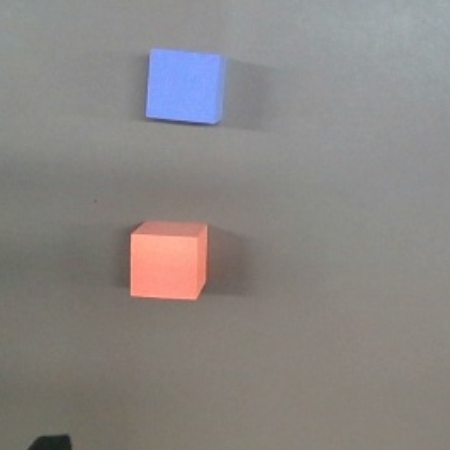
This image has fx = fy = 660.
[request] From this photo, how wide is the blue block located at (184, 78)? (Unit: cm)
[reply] 6.7 centimetres
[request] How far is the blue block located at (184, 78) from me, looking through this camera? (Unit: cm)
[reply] 57.6 centimetres
